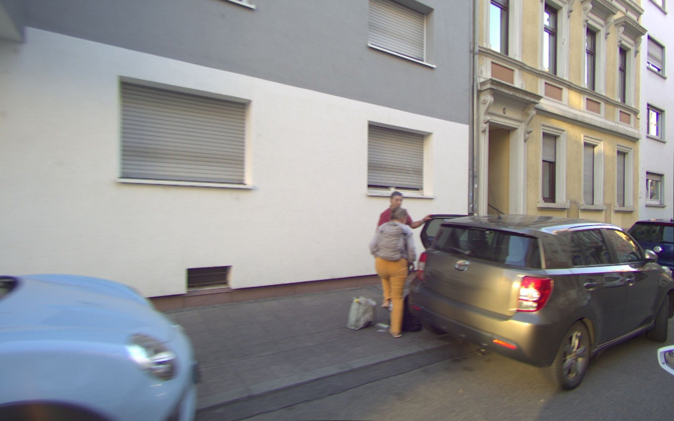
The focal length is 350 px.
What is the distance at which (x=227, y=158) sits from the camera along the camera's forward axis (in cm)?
553

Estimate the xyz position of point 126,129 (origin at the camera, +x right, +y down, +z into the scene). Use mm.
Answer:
(-2939, -1103, 4764)

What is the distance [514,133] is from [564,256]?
720cm

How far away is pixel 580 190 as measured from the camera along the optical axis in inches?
459

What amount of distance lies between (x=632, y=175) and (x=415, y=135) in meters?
11.4

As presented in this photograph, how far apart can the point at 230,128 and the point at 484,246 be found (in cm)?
410

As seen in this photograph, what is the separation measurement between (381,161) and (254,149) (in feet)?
9.02

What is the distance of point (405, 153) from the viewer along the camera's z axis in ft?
24.6

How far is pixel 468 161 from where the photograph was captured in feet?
27.0

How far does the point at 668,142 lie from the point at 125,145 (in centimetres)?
2110

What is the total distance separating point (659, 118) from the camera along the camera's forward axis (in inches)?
599

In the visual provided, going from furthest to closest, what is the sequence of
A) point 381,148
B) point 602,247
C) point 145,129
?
point 381,148, point 145,129, point 602,247

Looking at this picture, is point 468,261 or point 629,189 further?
point 629,189

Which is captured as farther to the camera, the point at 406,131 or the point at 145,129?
the point at 406,131

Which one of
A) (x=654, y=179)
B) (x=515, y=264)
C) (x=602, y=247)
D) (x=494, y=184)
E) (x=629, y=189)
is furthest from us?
(x=654, y=179)

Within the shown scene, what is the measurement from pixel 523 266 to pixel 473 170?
18.4ft

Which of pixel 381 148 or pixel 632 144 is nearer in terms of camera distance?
pixel 381 148

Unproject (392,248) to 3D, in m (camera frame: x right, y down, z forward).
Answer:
(0.63, 0.41, 4.11)

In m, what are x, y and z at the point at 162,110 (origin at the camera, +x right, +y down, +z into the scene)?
(-2.56, -1.43, 5.01)

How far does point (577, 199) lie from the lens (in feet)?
36.9

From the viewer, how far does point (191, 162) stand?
5219mm

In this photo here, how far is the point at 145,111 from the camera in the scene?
4.91m

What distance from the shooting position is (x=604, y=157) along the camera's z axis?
12285 millimetres
